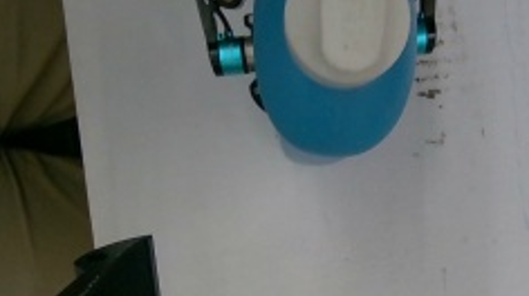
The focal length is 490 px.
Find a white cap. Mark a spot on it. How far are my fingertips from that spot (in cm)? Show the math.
Where the fingertips would meet: at (367, 252), depth ~ 11.2 cm
White cap: at (348, 14), depth ~ 11.6 cm
Forward = object depth - fingertip depth = 11.6 - 11.2 = 0.4 cm
Right of the fingertips ~ -0.4 cm
Down from the fingertips ~ -5.6 cm
Straight-line distance = sqrt(forward**2 + right**2 + down**2) = sqrt(0.4**2 + (-0.4)**2 + (-5.6)**2) = 5.6 cm
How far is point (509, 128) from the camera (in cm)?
35.0
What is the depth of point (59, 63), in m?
0.452
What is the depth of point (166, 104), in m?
0.325
